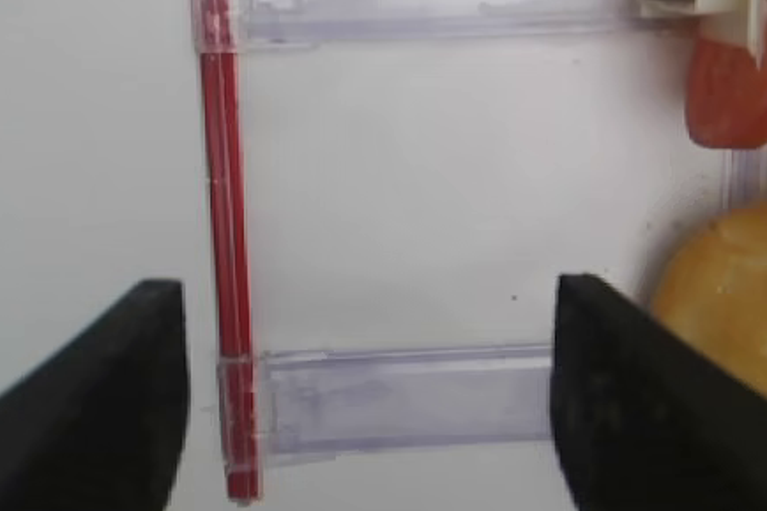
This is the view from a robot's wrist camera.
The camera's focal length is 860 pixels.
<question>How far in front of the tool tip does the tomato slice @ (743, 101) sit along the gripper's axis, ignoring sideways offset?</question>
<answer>110 millimetres.</answer>
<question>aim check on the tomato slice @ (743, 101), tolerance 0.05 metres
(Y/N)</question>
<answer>N.</answer>
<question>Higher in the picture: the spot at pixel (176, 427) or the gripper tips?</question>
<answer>The gripper tips.</answer>
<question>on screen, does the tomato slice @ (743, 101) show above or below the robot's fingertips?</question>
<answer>Above.</answer>
